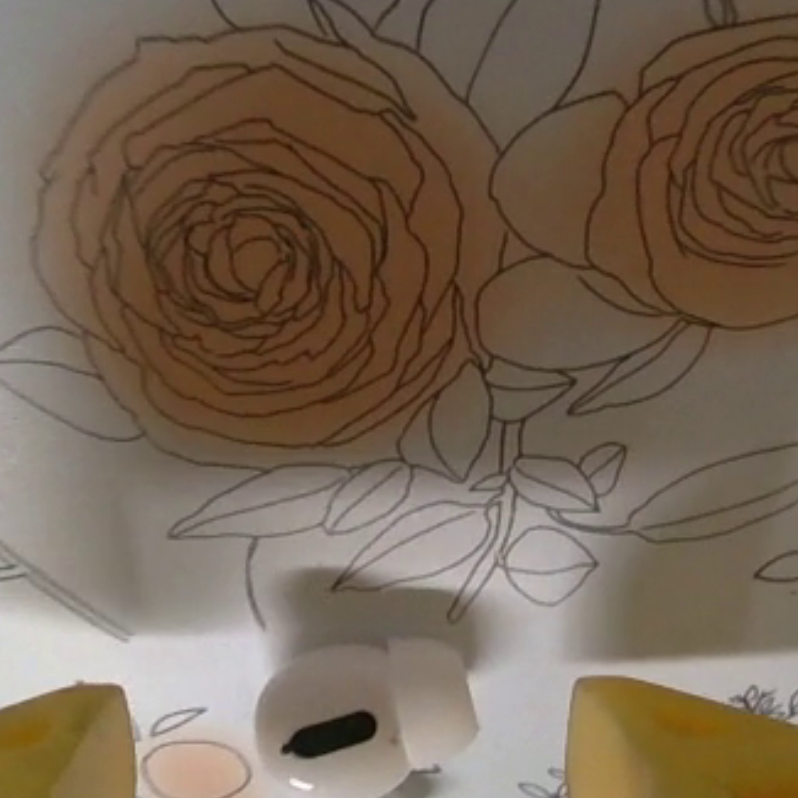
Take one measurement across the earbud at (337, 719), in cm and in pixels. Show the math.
Real size ≈ 1.9 cm
Edges: (265, 689), (440, 762)
Size in the image = √((440 − 265)² + (762 − 689)²) = 190 px
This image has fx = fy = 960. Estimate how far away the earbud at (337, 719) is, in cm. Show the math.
Depth = focal length × real size ÷ size in the image = 960 × 1.9 ÷ 190 = 9.6 cm
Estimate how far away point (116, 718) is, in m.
0.089
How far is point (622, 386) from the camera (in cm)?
8.5
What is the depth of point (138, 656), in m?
0.104
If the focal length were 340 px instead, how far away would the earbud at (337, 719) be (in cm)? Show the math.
Depth = focal length × real size ÷ size in the image = 340 × 1.9 ÷ 190 = 3.4 cm
